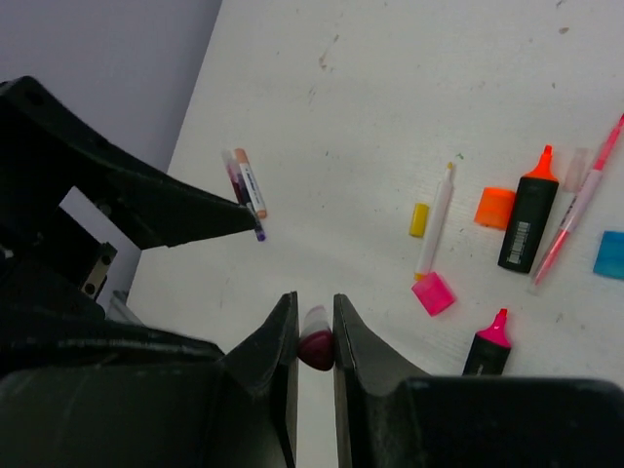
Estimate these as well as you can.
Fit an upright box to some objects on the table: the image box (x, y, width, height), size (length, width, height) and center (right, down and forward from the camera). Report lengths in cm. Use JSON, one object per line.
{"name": "orange marker", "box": [498, 145, 61, 128], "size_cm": [9.7, 2.5, 1.6], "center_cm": [17.1, -1.8, 29.3]}

